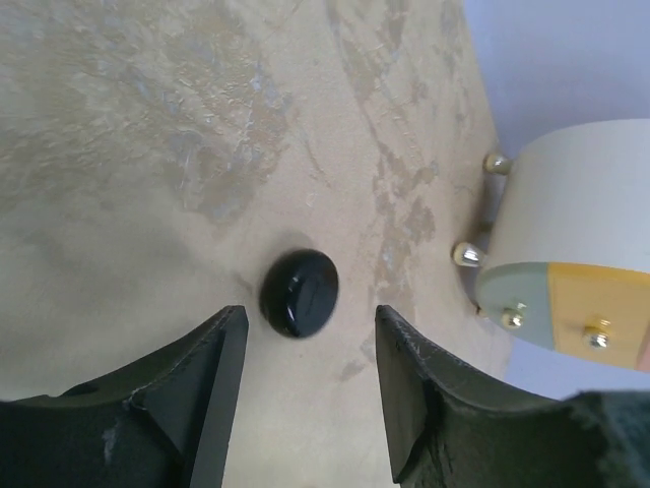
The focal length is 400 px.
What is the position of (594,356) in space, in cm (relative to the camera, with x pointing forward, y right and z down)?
(45.0, 30.5, 12.5)

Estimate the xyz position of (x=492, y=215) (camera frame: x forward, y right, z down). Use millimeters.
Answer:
(518, 213, -43)

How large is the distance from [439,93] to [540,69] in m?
0.15

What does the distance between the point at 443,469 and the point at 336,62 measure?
216 millimetres

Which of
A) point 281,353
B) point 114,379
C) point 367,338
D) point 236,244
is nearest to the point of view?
point 114,379

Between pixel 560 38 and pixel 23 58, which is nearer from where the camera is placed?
pixel 23 58

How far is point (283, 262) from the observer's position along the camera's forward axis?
0.20m

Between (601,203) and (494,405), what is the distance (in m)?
0.35

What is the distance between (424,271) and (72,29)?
1.019 ft

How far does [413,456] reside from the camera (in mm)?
84

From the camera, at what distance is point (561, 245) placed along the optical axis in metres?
0.34

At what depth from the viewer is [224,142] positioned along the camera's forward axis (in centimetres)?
17.4

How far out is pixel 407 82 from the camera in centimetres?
29.4

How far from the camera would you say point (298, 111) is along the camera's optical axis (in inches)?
8.17

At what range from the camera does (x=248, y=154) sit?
0.18m

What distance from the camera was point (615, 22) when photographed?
13.46 inches

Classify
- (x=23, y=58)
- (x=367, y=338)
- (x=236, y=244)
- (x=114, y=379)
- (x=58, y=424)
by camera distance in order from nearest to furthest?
(x=58, y=424), (x=114, y=379), (x=23, y=58), (x=236, y=244), (x=367, y=338)

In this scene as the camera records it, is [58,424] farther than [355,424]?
No

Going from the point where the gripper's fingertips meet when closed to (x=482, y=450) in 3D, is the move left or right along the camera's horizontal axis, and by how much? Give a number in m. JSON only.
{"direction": "right", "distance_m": 0.028}

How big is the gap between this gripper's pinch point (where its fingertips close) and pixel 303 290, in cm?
5.4

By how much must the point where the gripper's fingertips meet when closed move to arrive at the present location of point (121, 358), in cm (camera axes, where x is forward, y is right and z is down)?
(0.2, -7.2, 1.8)

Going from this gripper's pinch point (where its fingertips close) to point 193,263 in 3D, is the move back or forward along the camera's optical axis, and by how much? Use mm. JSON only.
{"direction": "forward", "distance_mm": 22}

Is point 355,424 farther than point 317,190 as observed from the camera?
Yes

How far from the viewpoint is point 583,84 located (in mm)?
405

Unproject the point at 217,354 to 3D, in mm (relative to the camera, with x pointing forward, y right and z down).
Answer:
(108, -31, 29)

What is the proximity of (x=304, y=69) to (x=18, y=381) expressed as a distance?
0.18 metres

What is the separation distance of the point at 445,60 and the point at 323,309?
0.25m
